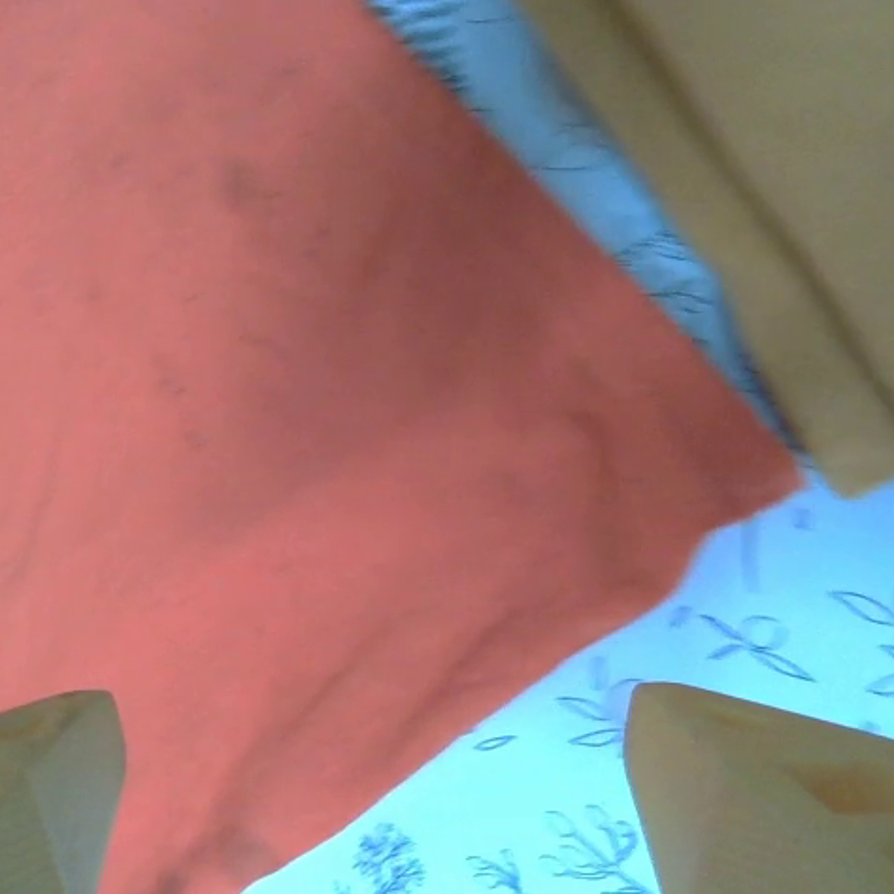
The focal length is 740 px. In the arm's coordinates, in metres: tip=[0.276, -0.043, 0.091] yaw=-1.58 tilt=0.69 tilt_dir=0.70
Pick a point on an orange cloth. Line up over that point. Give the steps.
Orange cloth: at (198, 385)
Where the gripper would land: (538, 619)
Offset right in the picture ≈ -0.094 m
Offset up in the picture ≈ 0.059 m
Picture right, in the arm's axes = (cos(yaw), sin(yaw)) = (cos(-1.58), sin(-1.58)) = (-0.009, -1.000)
Picture up, in the arm's axes = (-sin(yaw), cos(yaw)) = (1.000, -0.009)
Move = offset right × picture right + offset up × picture up = -0.094 × (-0.009, -1.000) + 0.059 × (1.000, -0.009) = (0.060, 0.093) m
New position = tip + move = (0.276, -0.043) + (0.060, 0.093) = (0.336, 0.050) m
Distance to move = √(0.060² + 0.093²) = 0.111 m
Lined up already (within 0.02 m)? 0.111 ≥ 0.02, so no
